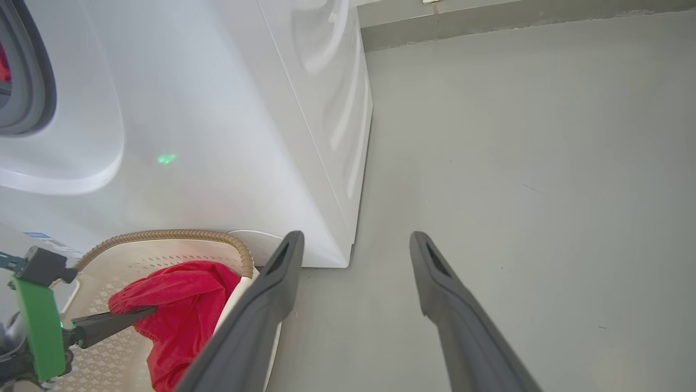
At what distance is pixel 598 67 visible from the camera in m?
0.558

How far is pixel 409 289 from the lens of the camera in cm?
37.0

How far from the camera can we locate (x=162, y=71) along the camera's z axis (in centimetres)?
16.7

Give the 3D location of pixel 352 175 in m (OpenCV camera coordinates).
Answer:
(0.008, -0.068, 0.420)

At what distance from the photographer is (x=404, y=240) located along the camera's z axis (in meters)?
0.418

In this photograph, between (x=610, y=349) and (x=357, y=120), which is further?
(x=357, y=120)

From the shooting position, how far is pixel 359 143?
478mm

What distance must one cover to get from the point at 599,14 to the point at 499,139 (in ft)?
1.936

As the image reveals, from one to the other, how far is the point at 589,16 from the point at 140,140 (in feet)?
3.506

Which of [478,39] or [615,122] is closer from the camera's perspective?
[615,122]

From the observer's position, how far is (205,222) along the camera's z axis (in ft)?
1.066

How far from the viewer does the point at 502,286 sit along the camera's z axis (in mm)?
343

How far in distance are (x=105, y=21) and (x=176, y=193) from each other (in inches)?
6.51

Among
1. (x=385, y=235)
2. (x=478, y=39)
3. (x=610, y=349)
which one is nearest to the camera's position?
(x=610, y=349)

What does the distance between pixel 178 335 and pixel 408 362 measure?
298 millimetres

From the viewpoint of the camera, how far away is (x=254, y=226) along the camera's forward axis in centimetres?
31.9

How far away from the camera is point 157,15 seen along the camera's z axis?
14.0cm

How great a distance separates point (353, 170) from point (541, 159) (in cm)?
32.5

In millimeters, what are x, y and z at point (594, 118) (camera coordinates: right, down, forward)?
(459, -186, 475)

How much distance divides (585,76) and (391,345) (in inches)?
27.18

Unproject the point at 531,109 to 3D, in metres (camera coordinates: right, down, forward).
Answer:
(0.373, -0.221, 0.528)

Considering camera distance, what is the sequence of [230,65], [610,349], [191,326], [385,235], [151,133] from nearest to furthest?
1. [230,65]
2. [151,133]
3. [610,349]
4. [191,326]
5. [385,235]

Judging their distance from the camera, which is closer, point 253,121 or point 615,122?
point 253,121
